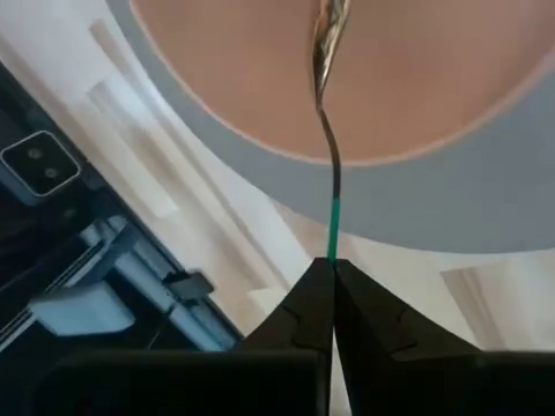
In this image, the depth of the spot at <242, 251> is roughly three hundred twenty-two millimetres.
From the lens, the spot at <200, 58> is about one hundred forty-eight millimetres away.
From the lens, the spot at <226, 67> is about one hundred fifty-one millimetres away.
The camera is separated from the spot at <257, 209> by two hundred eighty-five millimetres.
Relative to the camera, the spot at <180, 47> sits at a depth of one hundred forty-seven millimetres.
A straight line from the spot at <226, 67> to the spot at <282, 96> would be twenty-six millimetres long.
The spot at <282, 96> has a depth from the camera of one hundred fifty-nine millimetres.
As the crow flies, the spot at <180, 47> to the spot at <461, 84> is one hundred six millimetres.
